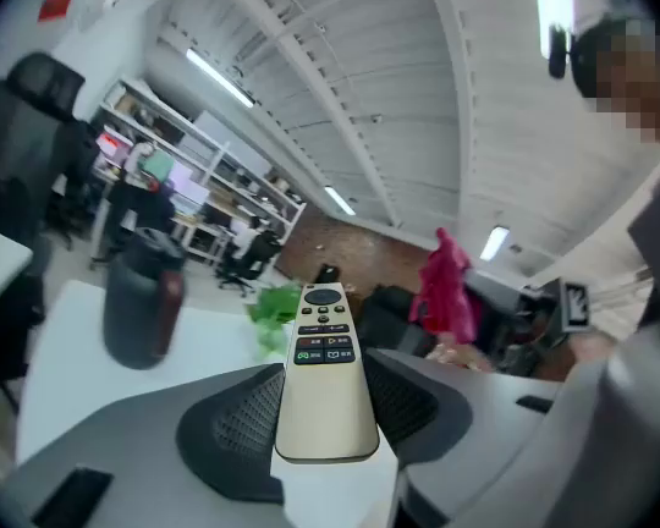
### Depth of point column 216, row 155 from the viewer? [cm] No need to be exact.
228 centimetres

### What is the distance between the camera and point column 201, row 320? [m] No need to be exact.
0.42 metres

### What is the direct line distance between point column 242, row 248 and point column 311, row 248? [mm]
3173 millimetres

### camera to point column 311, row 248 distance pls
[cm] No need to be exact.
560 centimetres

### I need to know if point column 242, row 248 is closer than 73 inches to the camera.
no

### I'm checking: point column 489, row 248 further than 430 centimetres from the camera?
no

